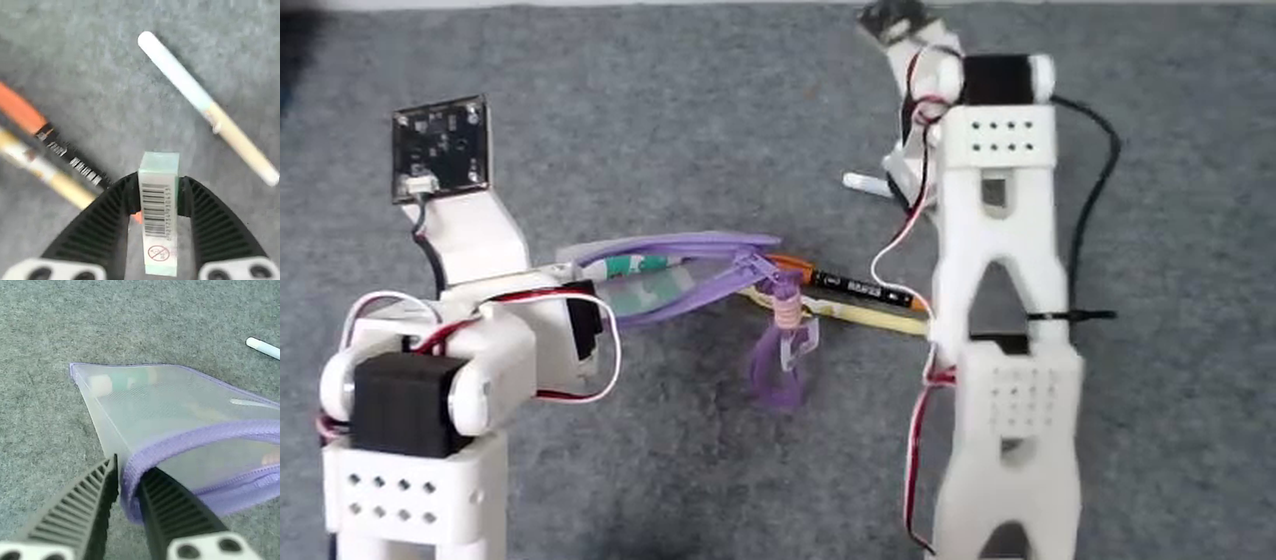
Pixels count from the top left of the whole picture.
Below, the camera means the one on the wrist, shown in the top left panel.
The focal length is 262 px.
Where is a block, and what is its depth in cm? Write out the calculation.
Pixel: (158, 219)
Edges: (141, 214), (176, 214)
Apparent size = 176 - 141 = 35 px
True size ≈ 1.7 cm
Distance from the camera = focal length × true size / apparent size = 262 × 1.7 / 35 = 12.7 cm
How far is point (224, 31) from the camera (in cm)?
17.6
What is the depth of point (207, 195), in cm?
11.3
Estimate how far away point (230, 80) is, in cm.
18.5
